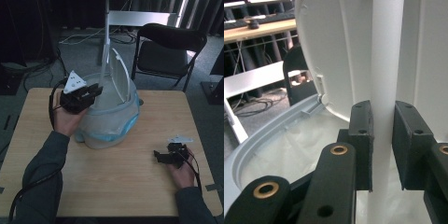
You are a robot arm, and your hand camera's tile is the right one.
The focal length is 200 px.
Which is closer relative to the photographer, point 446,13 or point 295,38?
point 446,13

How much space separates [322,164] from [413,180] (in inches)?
1.58

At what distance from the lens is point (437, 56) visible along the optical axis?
14.0 centimetres

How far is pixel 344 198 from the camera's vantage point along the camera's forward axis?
5.3 cm

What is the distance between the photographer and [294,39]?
195.1cm

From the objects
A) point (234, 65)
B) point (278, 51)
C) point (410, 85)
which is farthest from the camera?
point (278, 51)

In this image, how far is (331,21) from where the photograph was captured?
17.7 cm

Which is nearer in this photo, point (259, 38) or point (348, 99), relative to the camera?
point (348, 99)

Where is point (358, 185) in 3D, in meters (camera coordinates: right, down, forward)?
(0.010, 0.030, 0.083)

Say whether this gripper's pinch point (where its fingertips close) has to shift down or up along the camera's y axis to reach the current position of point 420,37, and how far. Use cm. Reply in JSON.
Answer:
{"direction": "up", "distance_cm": 6.2}

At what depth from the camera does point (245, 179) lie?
17.4 centimetres

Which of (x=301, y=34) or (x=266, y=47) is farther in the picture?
(x=266, y=47)

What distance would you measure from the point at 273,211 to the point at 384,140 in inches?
2.60

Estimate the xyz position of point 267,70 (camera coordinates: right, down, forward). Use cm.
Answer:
(-55.7, -34.3, 176.2)

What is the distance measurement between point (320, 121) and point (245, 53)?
1766 millimetres

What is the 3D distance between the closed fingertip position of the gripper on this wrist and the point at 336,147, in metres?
0.044

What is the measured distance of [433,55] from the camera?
141mm

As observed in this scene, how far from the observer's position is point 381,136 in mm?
103

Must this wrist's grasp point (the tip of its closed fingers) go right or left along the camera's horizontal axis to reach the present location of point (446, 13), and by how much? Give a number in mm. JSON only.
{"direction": "right", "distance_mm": 46}

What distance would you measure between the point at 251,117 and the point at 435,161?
75.63 inches

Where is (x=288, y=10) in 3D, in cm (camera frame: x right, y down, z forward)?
(-37.8, -82.9, 171.9)

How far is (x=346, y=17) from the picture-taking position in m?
0.167

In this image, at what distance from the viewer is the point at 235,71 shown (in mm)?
1803

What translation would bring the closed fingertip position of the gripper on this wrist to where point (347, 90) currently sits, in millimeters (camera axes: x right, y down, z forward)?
(-12, -31, 102)

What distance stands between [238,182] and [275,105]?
187.0 cm

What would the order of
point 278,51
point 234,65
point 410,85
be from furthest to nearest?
point 278,51 > point 234,65 > point 410,85

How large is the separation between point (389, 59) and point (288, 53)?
0.783 m
